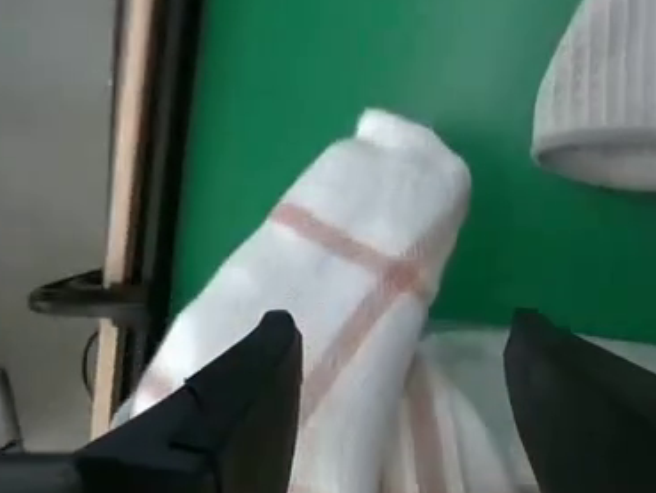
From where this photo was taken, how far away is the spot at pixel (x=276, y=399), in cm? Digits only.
8.1
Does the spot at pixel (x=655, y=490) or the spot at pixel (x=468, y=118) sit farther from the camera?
spot at pixel (x=468, y=118)
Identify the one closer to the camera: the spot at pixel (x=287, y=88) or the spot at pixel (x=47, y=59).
spot at pixel (x=287, y=88)
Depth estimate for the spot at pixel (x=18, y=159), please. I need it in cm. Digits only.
143.6
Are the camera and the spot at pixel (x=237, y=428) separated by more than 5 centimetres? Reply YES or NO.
YES
